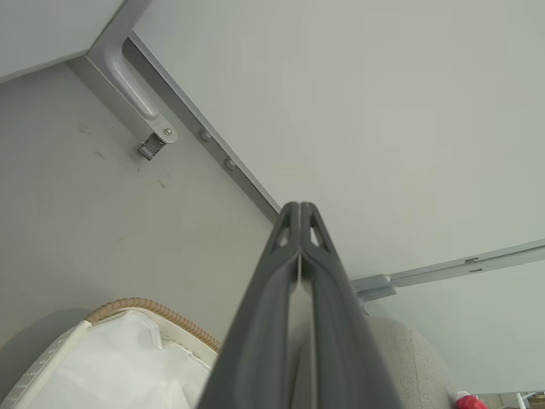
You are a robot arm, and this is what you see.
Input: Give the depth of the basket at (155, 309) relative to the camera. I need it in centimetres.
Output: 36.1 cm
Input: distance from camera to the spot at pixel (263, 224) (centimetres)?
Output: 83.5 cm
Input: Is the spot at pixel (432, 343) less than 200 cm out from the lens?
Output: Yes
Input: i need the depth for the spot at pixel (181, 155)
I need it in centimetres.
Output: 67.1 cm
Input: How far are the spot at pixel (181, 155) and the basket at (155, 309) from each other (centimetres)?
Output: 40.3 cm
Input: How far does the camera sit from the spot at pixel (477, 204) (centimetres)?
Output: 62.6 cm
